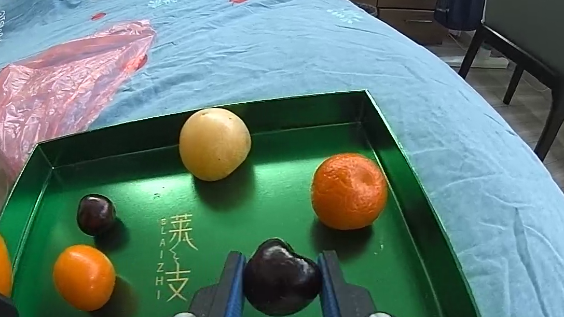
Which item is narrower across in real life, the pale round fruit at column 213, row 146 or the dark plum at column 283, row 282?
the dark plum

When the pale round fruit at column 213, row 146 is moved to the dark plum, is the motion up or down in the image?
down

Can you tell whether the dark plum is farther from the camera or closer to it than the pale round fruit at column 213, row 146?
closer

